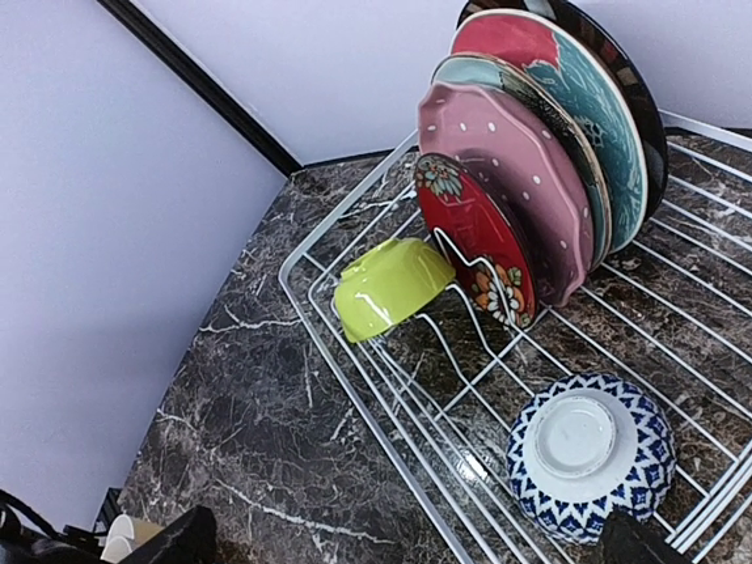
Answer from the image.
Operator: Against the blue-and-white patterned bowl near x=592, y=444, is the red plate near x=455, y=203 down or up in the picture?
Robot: Up
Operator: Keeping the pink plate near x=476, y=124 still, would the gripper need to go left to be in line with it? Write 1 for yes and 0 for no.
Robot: 0
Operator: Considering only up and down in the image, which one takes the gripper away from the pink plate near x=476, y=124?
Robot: Down
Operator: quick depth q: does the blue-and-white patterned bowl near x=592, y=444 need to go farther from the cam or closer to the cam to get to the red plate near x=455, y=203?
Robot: Farther
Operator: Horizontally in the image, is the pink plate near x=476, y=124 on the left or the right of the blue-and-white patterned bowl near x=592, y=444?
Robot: Left
